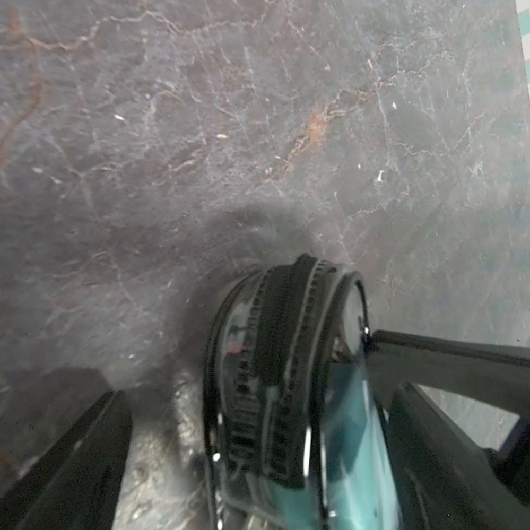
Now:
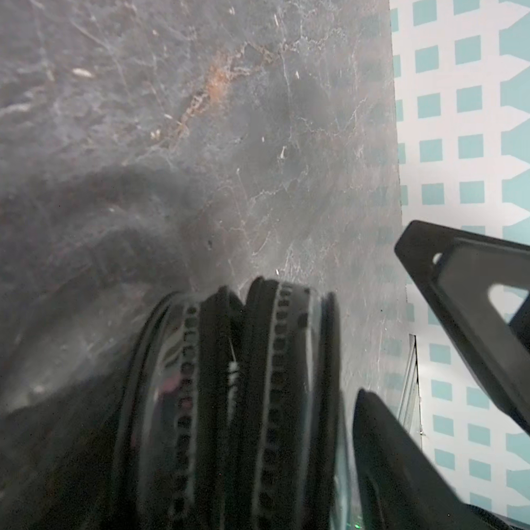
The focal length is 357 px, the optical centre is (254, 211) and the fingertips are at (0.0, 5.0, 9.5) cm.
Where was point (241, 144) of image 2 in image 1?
[338, 171]
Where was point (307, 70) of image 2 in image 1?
[405, 99]
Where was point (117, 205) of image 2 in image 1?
[243, 221]
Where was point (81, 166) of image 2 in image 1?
[221, 195]
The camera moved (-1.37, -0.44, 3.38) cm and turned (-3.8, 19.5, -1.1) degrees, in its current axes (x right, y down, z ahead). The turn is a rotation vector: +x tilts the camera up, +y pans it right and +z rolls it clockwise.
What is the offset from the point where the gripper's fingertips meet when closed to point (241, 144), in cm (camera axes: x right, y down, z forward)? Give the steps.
Match in image 1: (338, 171)
Lens distortion: small
Corrected for the turn = (338, 171) rotated by (3.8, -19.5, 1.1) degrees = (216, 148)
Disparity in x = 216 − 241 = -25 px
Pixels from centre = 216 − 254 = -38 px
Depth = (focal length × move right − pixels from centre × move ahead) ÷ disparity = (357 × (-1.37) − (-38) × 3.38) ÷ (-25) = (-489.09 − (-128.44)) ÷ (-25) = -360.65 ÷ (-25) = 14.4 cm
Right of the camera = (x − centre x) × depth ÷ focal length = (241 − 254) × 14.4 ÷ 357 = -0.5 cm
Down from the camera = (y − centre y) × depth ÷ focal length = (144 − 211) × 14.4 ÷ 357 = -2.7 cm
Offset = (right, down, depth) − fingertips = (-0.5, -2.7, 14.4) − (0.0, 5.0, 9.5) = (-0.5, -7.7, 4.9) cm
Between the fingers? no
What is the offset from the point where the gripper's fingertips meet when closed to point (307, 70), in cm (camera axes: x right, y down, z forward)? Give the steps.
Match in image 1: (405, 99)
Lens distortion: small
Corrected for the turn = (405, 99) rotated by (3.8, -19.5, 1.1) degrees = (279, 84)
Disparity in x = 279 − 307 = -28 px
Pixels from centre = 279 − 254 = 25 px
Depth = (focal length × move right − pixels from centre × move ahead) ÷ disparity = (357 × (-1.37) − 25 × 3.38) ÷ (-28) = (-489.09 − 84.5) ÷ (-28) = -573.59 ÷ (-28) = 20.5 cm
Right of the camera ≈ 3.1 cm
Down from the camera ≈ -7.6 cm
Offset = (right, down, depth) − fingertips = (3.1, -7.6, 20.5) − (0.0, 5.0, 9.5) = (3.1, -12.6, 11.0) cm
Between the fingers? no
